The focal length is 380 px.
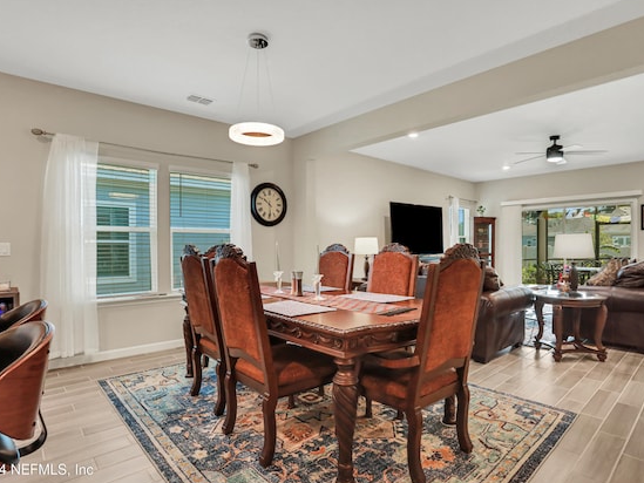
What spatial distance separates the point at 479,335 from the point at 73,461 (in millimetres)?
3252

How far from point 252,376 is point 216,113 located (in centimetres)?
326

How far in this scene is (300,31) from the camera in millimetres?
2693

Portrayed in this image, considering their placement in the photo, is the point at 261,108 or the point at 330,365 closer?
the point at 330,365

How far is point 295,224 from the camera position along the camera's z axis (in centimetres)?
534

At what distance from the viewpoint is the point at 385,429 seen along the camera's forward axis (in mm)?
2375

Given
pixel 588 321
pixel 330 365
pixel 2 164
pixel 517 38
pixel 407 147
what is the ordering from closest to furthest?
1. pixel 330 365
2. pixel 517 38
3. pixel 2 164
4. pixel 588 321
5. pixel 407 147

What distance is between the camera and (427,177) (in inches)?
299

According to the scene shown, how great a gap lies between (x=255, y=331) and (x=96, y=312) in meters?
2.61

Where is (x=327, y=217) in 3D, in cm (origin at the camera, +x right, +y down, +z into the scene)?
(10, -37, 580)

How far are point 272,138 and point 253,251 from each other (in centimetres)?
210

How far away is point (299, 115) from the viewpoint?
4.44m

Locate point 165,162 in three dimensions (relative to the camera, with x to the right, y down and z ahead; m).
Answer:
(-1.73, -0.88, 4.31)

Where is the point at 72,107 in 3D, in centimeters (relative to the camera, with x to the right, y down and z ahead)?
(-239, -129, 376)

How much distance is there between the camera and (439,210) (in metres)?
7.56

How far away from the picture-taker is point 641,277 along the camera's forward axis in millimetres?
3939

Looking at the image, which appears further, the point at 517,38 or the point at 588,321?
the point at 588,321

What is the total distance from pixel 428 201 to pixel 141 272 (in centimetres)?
547

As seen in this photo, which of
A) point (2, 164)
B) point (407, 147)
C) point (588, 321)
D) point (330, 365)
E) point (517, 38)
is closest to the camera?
point (330, 365)

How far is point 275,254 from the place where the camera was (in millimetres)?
5175

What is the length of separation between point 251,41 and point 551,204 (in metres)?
7.23

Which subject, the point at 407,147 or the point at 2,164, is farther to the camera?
the point at 407,147

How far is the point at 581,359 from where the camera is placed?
3.75 metres
